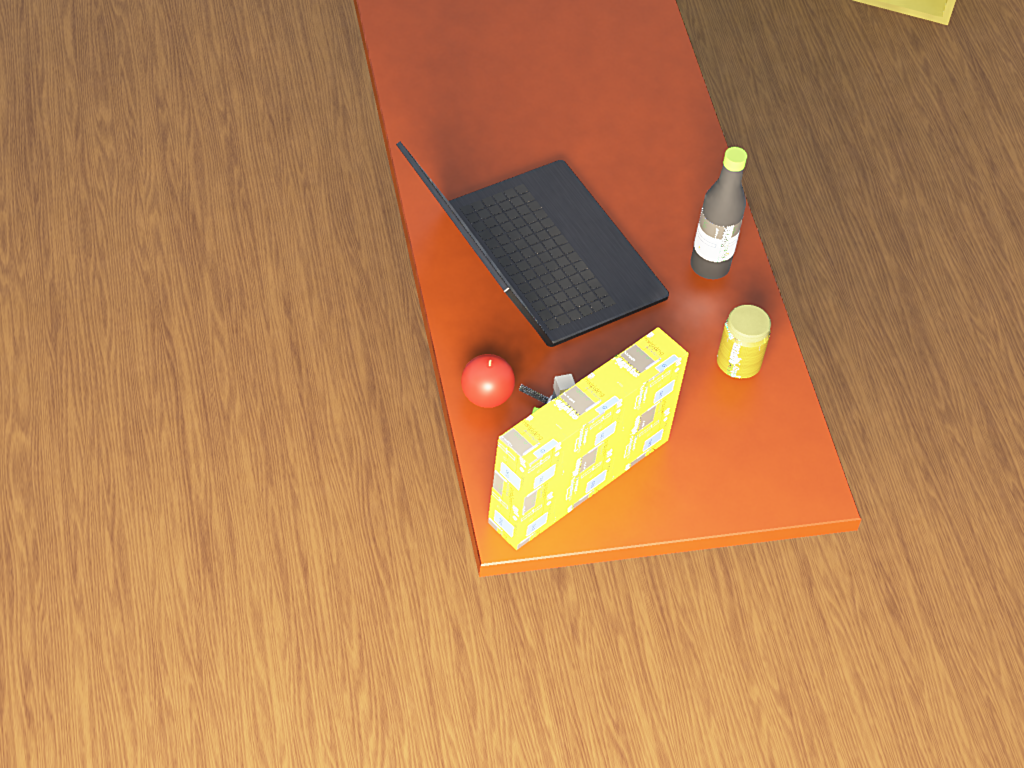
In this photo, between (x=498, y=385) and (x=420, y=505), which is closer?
(x=498, y=385)

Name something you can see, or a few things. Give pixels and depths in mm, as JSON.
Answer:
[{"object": "box", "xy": [585, 437], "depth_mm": 2616}, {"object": "laptop", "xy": [552, 250], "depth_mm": 3011}]

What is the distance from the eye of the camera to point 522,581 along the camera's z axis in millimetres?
3544

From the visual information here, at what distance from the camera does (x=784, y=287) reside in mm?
4010

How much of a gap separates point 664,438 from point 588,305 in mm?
253

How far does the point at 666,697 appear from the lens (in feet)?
11.240

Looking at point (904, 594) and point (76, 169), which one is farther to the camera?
point (76, 169)

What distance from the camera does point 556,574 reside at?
3558 millimetres

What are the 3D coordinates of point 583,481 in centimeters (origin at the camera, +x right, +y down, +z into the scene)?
(9.5, 12.9, 270.8)

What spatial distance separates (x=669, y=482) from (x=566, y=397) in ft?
0.828

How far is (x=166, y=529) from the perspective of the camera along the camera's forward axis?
3.551m

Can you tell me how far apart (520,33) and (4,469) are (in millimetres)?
1192

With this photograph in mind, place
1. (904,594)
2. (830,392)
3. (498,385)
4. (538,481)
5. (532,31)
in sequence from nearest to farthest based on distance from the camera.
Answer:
1. (538,481)
2. (498,385)
3. (532,31)
4. (904,594)
5. (830,392)

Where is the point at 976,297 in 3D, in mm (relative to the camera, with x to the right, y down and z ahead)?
(916, -171, 4034)

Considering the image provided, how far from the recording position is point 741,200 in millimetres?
2908

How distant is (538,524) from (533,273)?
17.68 inches

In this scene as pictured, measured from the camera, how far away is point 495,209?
305.2cm

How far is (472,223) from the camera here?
3.032 meters
